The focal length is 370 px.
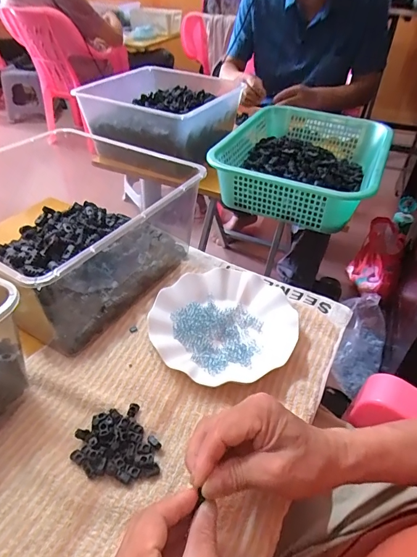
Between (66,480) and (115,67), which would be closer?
(66,480)

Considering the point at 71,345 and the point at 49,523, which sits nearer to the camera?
the point at 49,523

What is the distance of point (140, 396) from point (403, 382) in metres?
0.30

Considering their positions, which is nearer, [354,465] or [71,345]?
[354,465]

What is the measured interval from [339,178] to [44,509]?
72.6cm

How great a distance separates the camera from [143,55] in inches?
82.34

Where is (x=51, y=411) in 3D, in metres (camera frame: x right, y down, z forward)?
(-0.167, 0.142, 0.392)

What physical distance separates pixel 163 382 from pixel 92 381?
0.08m

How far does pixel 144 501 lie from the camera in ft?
1.08

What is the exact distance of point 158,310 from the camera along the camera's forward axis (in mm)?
477

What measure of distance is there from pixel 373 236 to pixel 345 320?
0.93 meters

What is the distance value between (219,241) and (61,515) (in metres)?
1.22

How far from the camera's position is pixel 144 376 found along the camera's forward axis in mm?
427

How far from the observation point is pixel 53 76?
1.92 metres

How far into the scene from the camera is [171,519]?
0.851 ft

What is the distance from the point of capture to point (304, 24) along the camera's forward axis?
1195 mm

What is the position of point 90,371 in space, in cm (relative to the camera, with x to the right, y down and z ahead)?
(-13.6, 10.8, 42.8)

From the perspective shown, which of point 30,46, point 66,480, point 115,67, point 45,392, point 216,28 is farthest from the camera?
point 115,67

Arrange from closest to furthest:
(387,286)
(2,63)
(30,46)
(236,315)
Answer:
1. (236,315)
2. (387,286)
3. (30,46)
4. (2,63)

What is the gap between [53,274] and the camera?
1.104 feet

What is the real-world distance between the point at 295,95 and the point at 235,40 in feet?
1.07

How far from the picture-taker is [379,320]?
1.03 meters

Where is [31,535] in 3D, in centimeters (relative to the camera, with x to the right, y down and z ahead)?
(-14.9, 21.5, 30.9)
